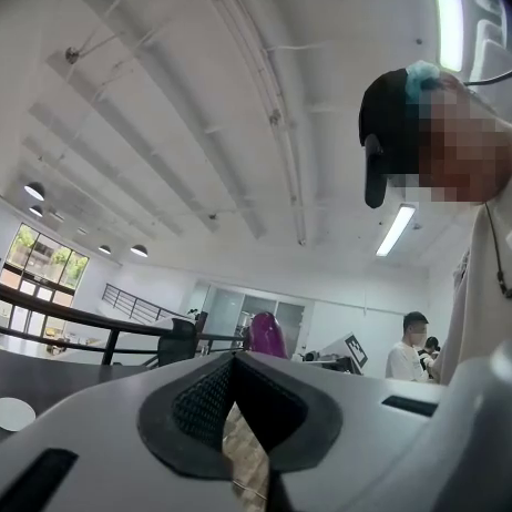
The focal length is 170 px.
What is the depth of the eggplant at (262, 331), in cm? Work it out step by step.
Physical size ≈ 4.9 cm
Endpoints: (247, 328), (283, 336)
Apparent size = √((283 - 247)² + (336 - 328)²) = 37 px
Depth = focal length · physical size / apparent size = 170 · 4.9 / 37 = 22.5 cm
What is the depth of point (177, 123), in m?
2.106
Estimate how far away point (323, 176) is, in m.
2.238
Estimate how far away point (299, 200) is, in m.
2.570
